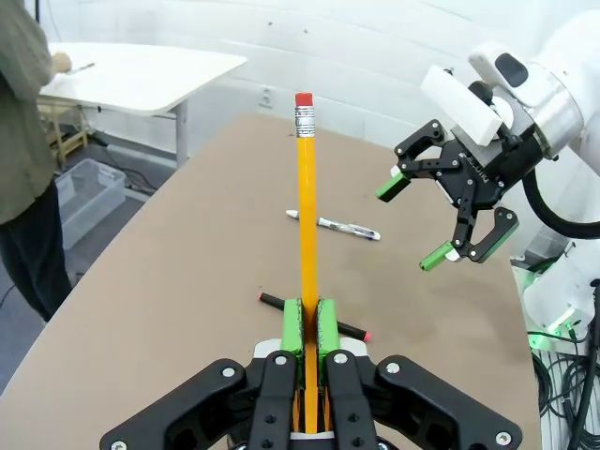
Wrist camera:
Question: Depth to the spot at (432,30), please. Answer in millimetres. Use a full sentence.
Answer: The spot at (432,30) lies at roughly 1225 millimetres from the camera.

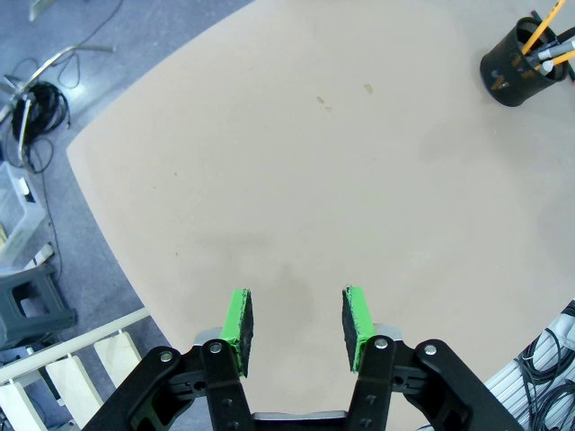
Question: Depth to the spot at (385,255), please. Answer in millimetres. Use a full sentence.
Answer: The spot at (385,255) lies at roughly 352 millimetres from the camera.

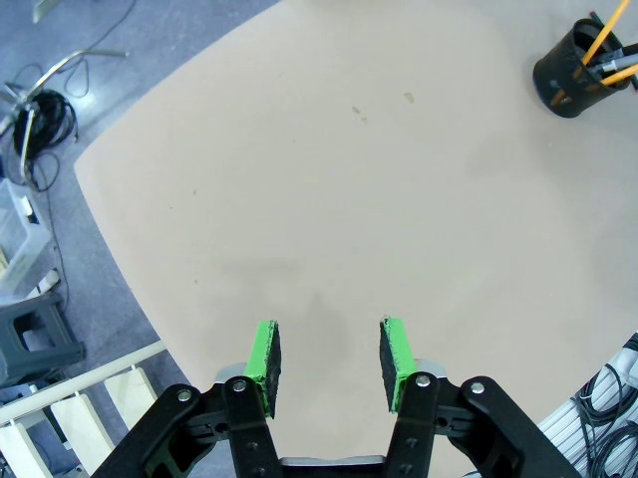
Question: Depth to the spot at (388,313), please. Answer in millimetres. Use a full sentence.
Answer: The spot at (388,313) lies at roughly 355 millimetres from the camera.

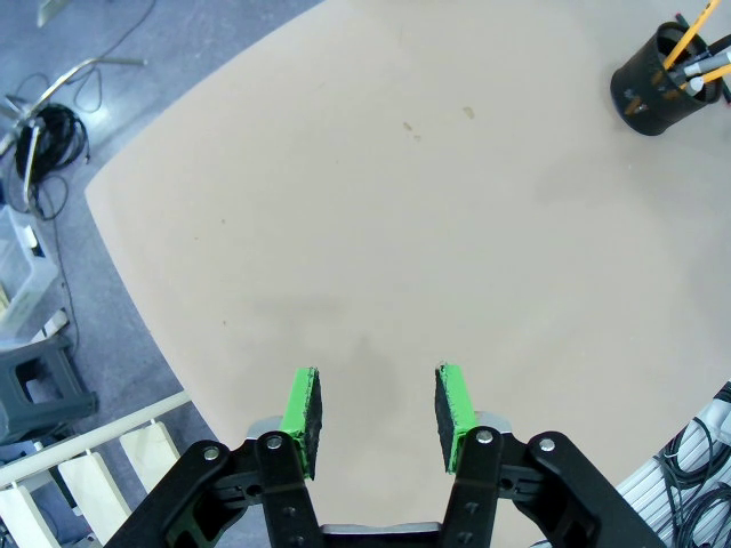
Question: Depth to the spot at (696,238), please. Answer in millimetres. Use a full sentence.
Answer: The spot at (696,238) lies at roughly 332 millimetres from the camera.

